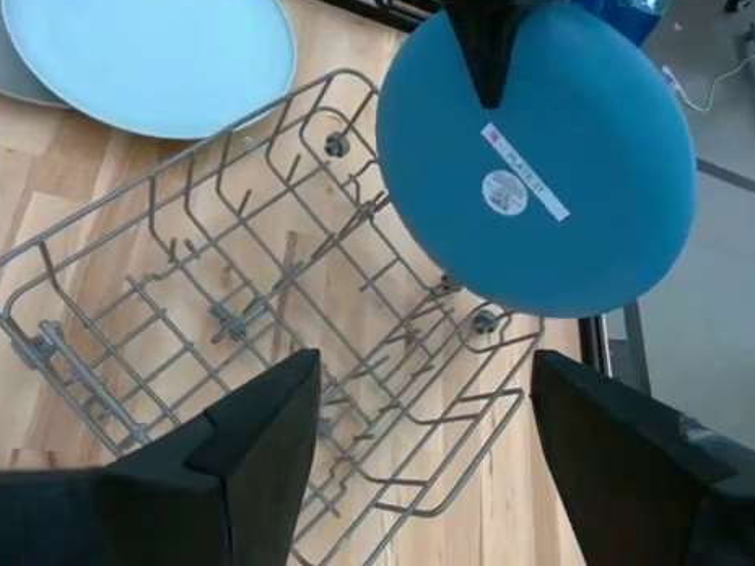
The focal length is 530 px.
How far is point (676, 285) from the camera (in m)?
1.92
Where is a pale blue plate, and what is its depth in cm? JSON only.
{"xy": [165, 54], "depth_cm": 52.4}
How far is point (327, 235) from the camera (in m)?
0.53
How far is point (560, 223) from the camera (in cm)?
36.9
